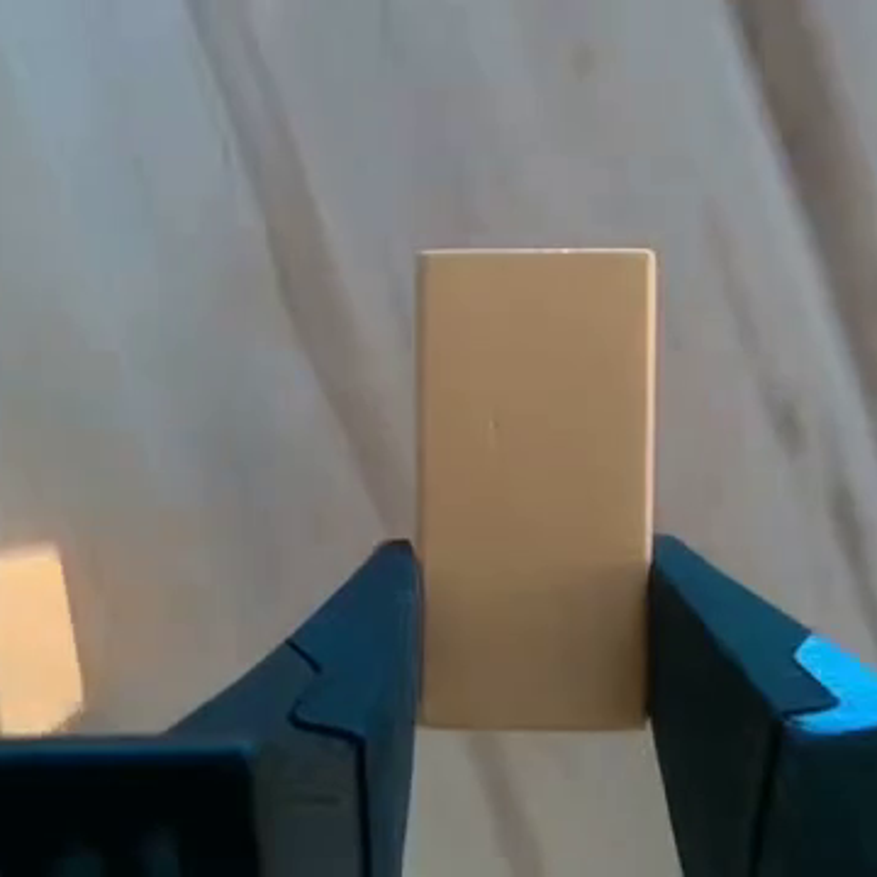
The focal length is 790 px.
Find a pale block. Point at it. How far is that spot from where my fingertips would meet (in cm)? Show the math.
Where the fingertips would meet: pixel (523, 576), depth ≈ 10.9 cm
Pale block: pixel (537, 315), depth ≈ 9.7 cm
Forward = object depth − fingertip depth = 9.7 − 10.9 = -1.2 cm
Right of the fingertips ≈ 0.1 cm
Down from the fingertips ≈ -3.4 cm
Total distance = √(forward² + right² + down²) = √((-1.2)² + 0.1² + (-3.4)²) = 3.6 cm
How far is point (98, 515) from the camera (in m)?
0.145
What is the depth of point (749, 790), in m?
0.068
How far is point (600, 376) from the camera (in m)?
0.097
